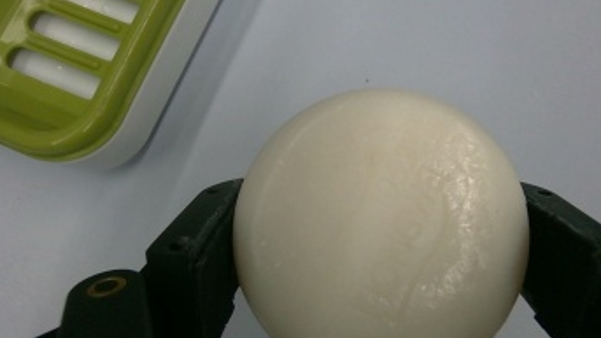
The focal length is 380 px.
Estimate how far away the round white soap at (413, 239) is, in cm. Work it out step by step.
Real size ≈ 6.1 cm
Edge pixels: (235, 239), (528, 239)
Apparent size = 528 − 235 = 293 px
Distance = focal length × real size ÷ apparent size = 380 × 6.1 ÷ 293 = 7.9 cm
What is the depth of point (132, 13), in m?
0.157
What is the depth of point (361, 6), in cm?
16.8
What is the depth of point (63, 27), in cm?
15.7
